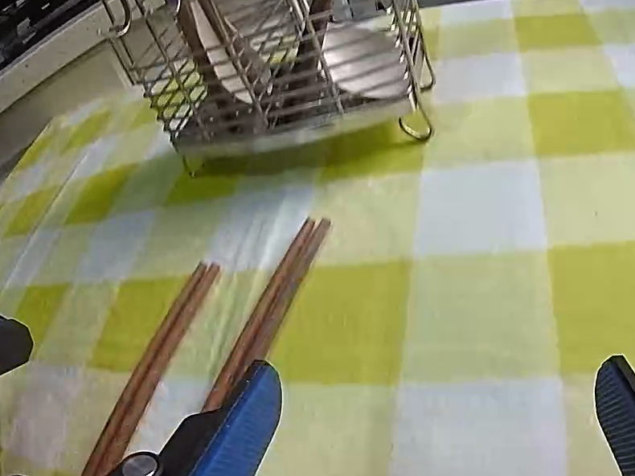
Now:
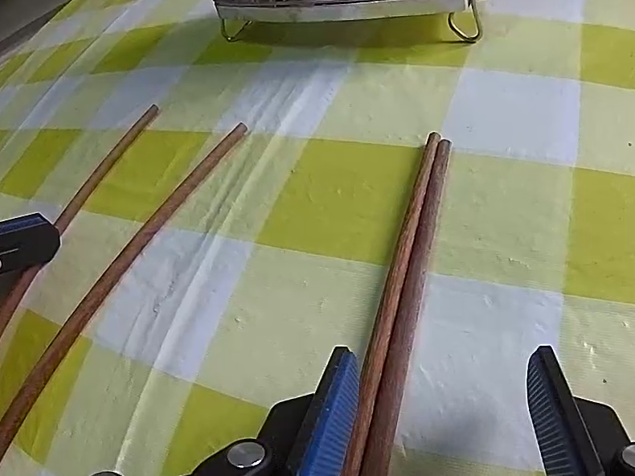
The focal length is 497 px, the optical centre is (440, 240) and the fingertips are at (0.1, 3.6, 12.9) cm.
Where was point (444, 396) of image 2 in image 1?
out of view
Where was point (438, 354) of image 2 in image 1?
[455, 457]
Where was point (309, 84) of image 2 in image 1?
[280, 214]
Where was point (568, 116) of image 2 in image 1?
[531, 197]
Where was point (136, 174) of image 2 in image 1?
[132, 327]
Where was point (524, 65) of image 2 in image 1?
[480, 154]
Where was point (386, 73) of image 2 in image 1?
[350, 189]
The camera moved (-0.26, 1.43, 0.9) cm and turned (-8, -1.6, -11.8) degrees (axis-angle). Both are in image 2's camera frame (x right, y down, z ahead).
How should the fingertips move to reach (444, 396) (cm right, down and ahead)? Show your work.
Match in image 1: out of view, so can't triangulate
Depth by eye ~ 14.4 cm
Right of the camera ~ 0.1 cm
Down from the camera ~ 4.7 cm
Offset = (right, down, depth) - fingertips = (0.1, 4.7, 14.4) - (0.1, 3.6, 12.9) = (0.0, 1.1, 1.5) cm
Between the fingers? maybe
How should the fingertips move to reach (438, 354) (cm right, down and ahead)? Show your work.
Match in image 1: (455, 457)
Lens distortion: too large to triangulate
Depth by eye ~ 15.2 cm
Right of the camera = (x - centre x) * depth / focal length = (438 - 440) * 15.2 / 497 = -0.1 cm
Down from the camera = (y - centre y) * depth / focal length = (354 - 240) * 15.2 / 497 = 3.5 cm
Offset = (right, down, depth) - fingertips = (-0.1, 3.5, 15.2) - (0.1, 3.6, 12.9) = (-0.2, -0.1, 2.3) cm
Between the fingers? no
